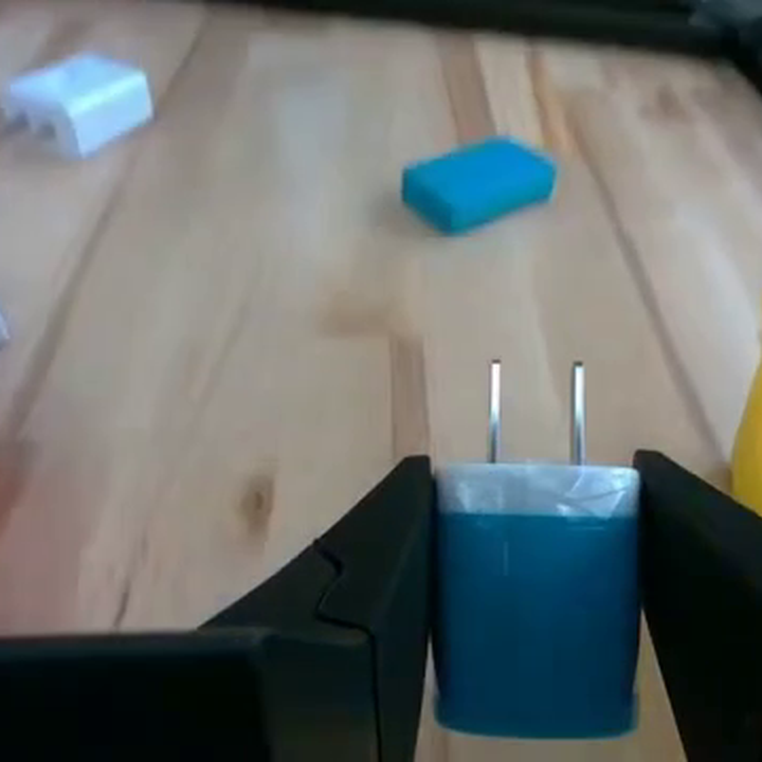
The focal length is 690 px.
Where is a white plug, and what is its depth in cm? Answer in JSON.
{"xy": [77, 102], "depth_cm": 27.9}
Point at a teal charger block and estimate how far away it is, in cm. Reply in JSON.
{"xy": [492, 178], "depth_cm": 29.5}
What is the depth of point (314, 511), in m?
0.189
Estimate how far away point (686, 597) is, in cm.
8.0
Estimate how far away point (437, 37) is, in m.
0.442
